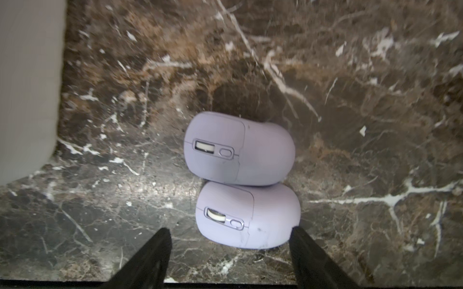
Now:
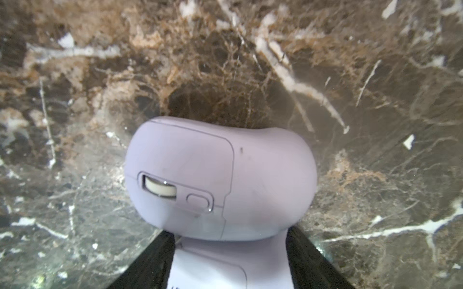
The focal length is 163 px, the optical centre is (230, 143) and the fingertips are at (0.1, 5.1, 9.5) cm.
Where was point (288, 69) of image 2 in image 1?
[282, 80]
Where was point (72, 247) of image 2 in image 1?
[139, 183]
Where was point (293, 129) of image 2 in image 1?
[285, 115]
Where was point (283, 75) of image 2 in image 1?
[279, 83]
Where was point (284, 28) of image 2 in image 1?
[279, 58]
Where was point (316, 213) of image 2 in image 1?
[302, 178]
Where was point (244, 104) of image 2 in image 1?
[256, 98]
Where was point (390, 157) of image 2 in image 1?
[351, 140]
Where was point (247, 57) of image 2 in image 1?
[258, 72]
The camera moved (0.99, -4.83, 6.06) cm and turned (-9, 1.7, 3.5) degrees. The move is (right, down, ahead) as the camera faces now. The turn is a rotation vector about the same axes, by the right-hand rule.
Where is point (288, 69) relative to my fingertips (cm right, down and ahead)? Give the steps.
Same point in image 1: (282, 80)
Lens distortion: small, but non-square pixels can throw off triangulation
Depth ≈ 9.5 cm
Right of the camera ≈ 3.4 cm
Down from the camera ≈ -4.1 cm
Offset = (right, down, depth) − fingertips = (3.4, -4.1, 9.5) − (0.1, 5.1, 9.5) = (3.3, -9.2, 0.0) cm
Between the fingers? no
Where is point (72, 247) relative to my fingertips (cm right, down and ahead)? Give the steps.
Same point in image 1: (139, 183)
Lens distortion: small
Without the rotation = (139, 183) rotated by (9, -1.7, -3.5) degrees = (137, 163)
Parallax in y = 163 − 247 = -84 px
Pixels from centre = 163 − 143 = 20 px
Depth = (focal length × move down − pixels from centre × move ahead) ÷ parallax = (163 × (-4.83) − 20 × 6.06) ÷ (-84) = (-787.29 − 121.2) ÷ (-84) = -908.49 ÷ (-84) = 10.8 cm
Right of the camera ≈ -10.5 cm
Down from the camera ≈ 6.5 cm
Offset = (right, down, depth) − fingertips = (-10.5, 6.5, 10.8) − (0.1, 5.1, 9.5) = (-10.6, 1.4, 1.3) cm
Between the fingers? no
